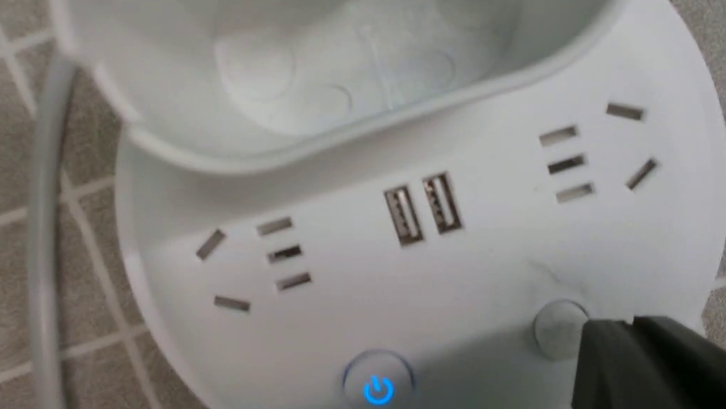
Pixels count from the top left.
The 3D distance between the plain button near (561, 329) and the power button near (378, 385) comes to 4.3cm.
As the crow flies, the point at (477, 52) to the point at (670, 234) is 5.9cm.
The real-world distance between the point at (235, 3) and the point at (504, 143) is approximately 6.6cm.
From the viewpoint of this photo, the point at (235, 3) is 14.0cm away.
